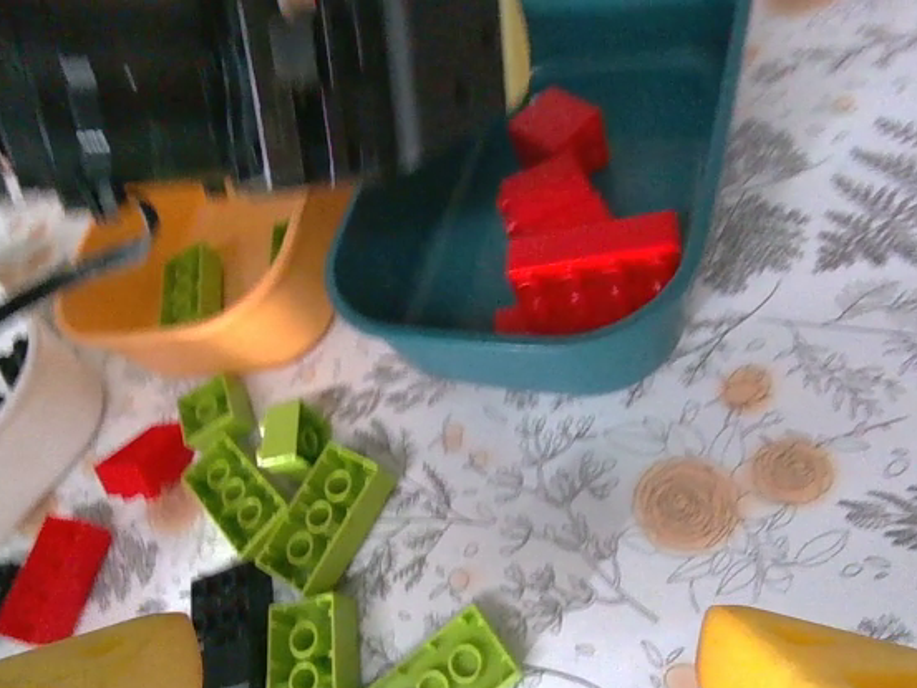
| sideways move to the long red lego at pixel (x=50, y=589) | Left 0.200 m |
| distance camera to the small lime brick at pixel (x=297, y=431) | 0.303 m |
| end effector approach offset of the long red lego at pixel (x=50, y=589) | 0.188 m |
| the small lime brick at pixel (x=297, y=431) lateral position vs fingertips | Left 0.067 m |
